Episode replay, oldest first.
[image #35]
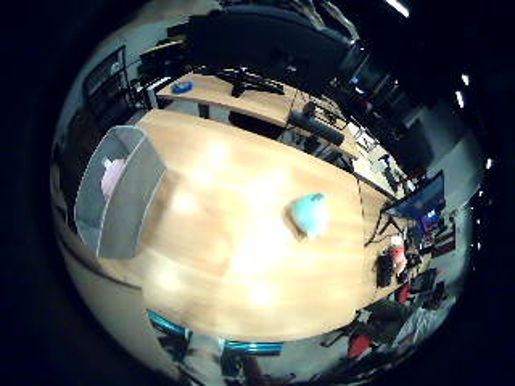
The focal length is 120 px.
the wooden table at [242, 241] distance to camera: 12.1 inches
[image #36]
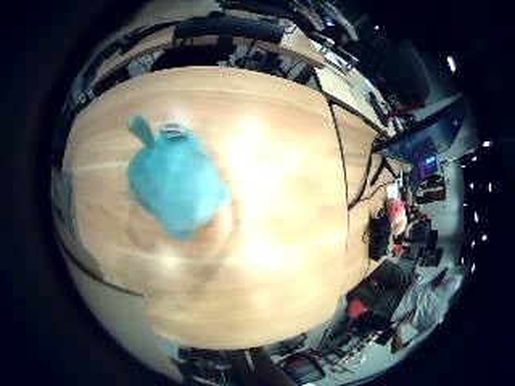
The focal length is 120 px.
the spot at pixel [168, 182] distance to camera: 3.6 inches
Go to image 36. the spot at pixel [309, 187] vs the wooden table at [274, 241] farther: the spot at pixel [309, 187]
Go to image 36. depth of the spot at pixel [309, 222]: 9.0 inches
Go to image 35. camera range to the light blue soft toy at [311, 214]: 12.3 inches
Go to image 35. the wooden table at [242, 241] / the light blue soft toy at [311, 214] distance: 8.1 inches
